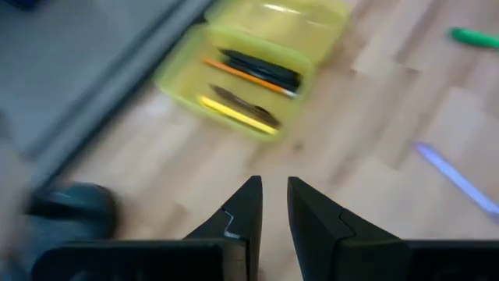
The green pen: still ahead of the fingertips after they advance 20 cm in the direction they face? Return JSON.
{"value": true}
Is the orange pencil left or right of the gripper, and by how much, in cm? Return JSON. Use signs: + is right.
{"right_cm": -7.0}
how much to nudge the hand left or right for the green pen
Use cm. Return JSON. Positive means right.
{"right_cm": 30.5}
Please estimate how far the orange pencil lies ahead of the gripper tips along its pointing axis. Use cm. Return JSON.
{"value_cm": 34.7}
